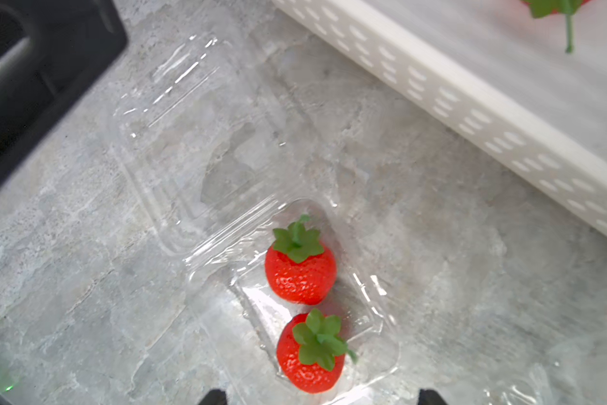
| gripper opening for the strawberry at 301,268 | 3.8 centimeters |
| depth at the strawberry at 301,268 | 17.7 centimeters |
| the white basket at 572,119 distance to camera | 17.1 centimeters |
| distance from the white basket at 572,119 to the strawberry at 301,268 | 16.1 centimeters |
